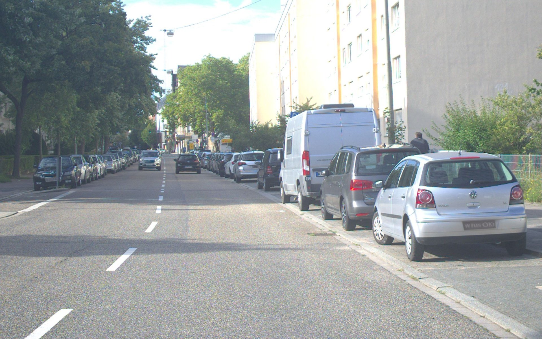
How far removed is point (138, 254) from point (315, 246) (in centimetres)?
308

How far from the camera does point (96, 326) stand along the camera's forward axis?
8462mm

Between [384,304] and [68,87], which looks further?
[68,87]

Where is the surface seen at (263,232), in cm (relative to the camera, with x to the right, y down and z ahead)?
(-11, 125, 1848)

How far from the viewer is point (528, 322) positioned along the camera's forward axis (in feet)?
27.8

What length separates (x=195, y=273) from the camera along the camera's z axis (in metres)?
12.0

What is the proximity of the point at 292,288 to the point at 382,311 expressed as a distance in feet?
5.71

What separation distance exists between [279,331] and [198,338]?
0.75 m

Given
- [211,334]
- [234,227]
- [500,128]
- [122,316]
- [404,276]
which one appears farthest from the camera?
[500,128]

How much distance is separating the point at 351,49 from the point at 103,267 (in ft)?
206

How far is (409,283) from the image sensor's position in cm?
1138

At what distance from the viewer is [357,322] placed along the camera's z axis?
8.74 metres

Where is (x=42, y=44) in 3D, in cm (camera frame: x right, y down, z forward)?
(-729, -388, 3111)

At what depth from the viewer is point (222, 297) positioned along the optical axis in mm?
10162

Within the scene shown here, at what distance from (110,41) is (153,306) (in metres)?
47.8

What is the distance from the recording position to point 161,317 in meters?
9.00

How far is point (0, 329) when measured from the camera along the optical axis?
322 inches

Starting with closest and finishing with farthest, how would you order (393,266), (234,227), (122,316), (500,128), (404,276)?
(122,316)
(404,276)
(393,266)
(234,227)
(500,128)

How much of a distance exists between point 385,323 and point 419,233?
4323 mm

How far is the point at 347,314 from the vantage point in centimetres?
924

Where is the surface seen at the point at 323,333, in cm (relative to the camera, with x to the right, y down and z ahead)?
(47, 142, 825)

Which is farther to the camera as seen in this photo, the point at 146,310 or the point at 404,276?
the point at 404,276

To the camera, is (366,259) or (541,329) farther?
(366,259)
